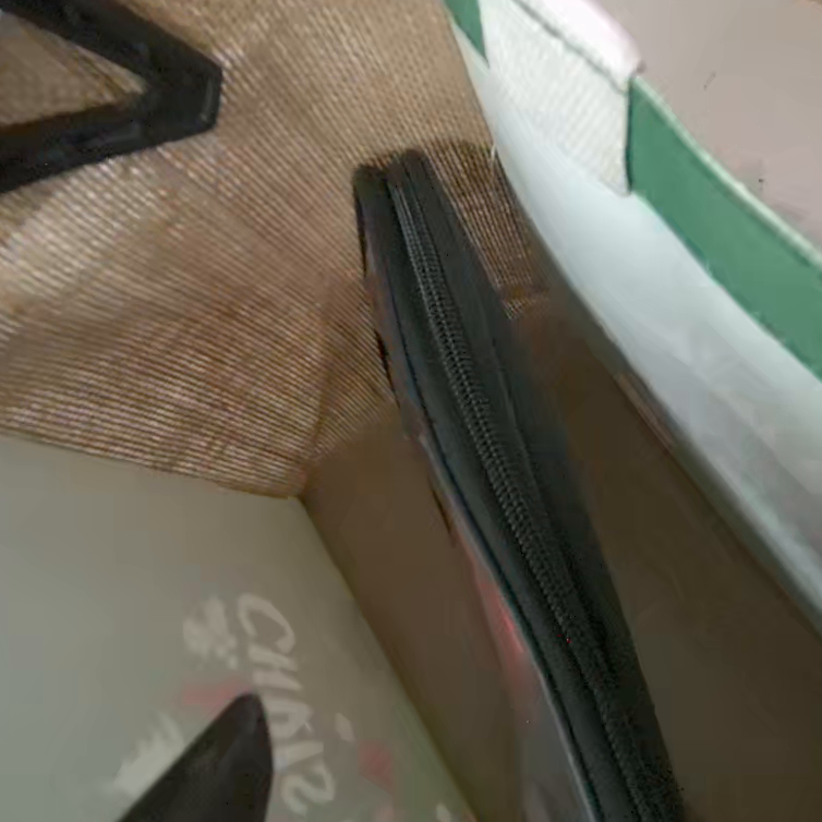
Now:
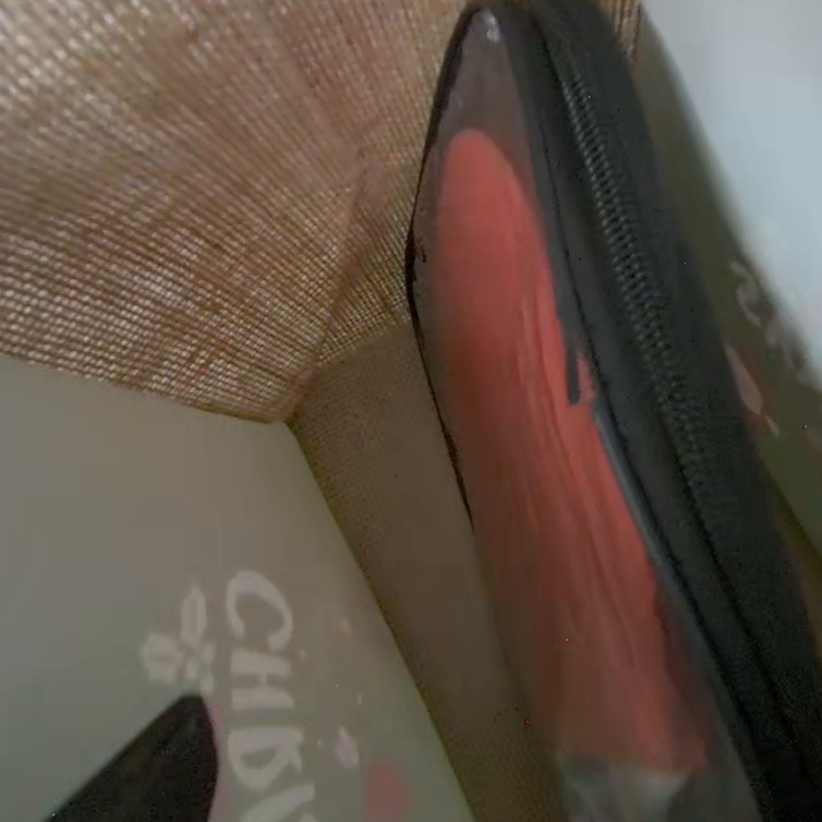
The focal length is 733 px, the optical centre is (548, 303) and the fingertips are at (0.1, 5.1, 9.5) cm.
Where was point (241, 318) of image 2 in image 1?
[245, 412]
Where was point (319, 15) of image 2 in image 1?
[259, 191]
